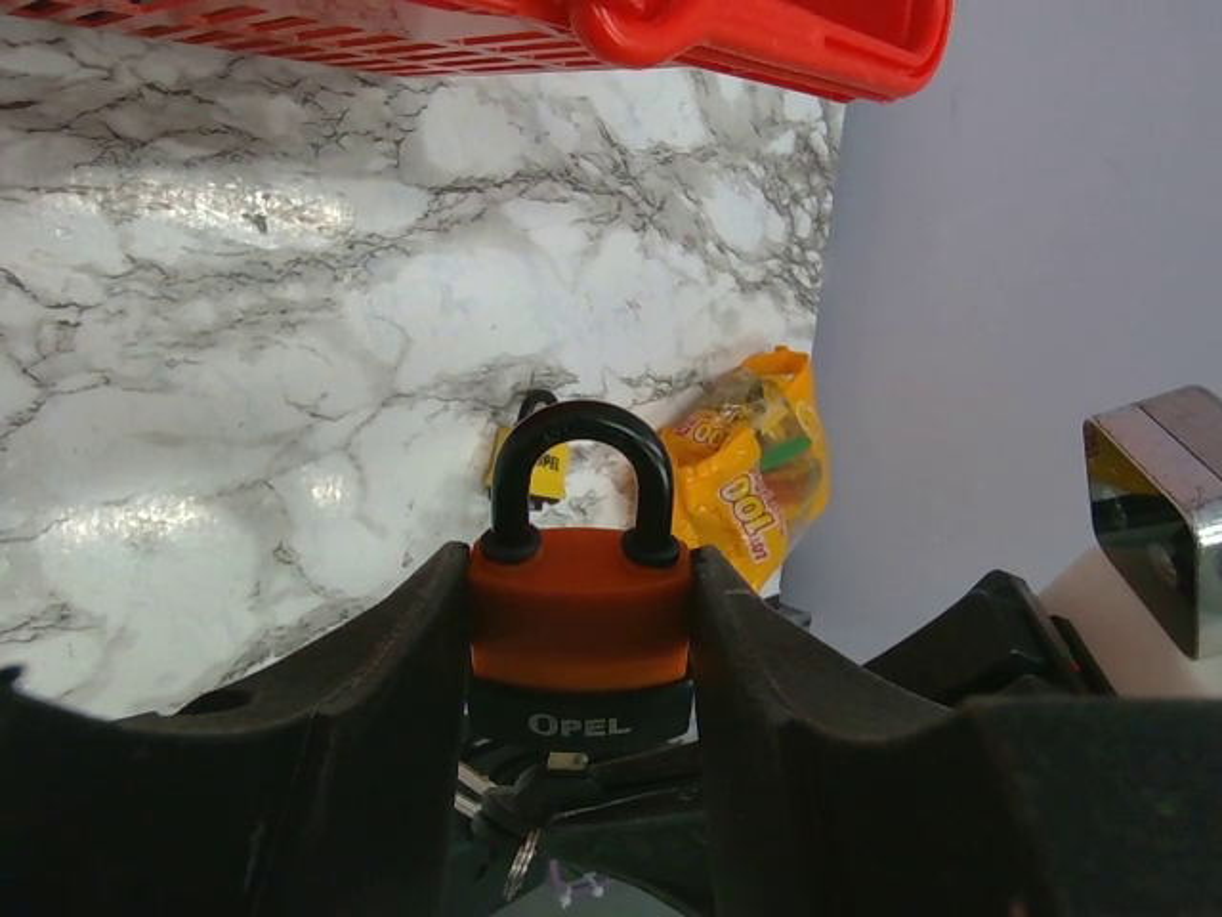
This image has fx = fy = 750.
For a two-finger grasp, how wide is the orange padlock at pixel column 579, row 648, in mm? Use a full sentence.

The orange padlock at pixel column 579, row 648 is approximately 39 mm in width.

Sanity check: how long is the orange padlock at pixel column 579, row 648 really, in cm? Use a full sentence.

At full length, the orange padlock at pixel column 579, row 648 measures close to 6.3 cm.

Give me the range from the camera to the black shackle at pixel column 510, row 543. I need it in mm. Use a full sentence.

The black shackle at pixel column 510, row 543 appears at a camera distance of 134 mm.

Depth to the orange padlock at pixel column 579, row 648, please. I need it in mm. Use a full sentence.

Along the camera's viewing axis, the orange padlock at pixel column 579, row 648 is 130 mm out.

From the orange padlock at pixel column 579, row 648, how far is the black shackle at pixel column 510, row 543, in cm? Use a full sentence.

The orange padlock at pixel column 579, row 648 and the black shackle at pixel column 510, row 543 are 2.2 cm apart.

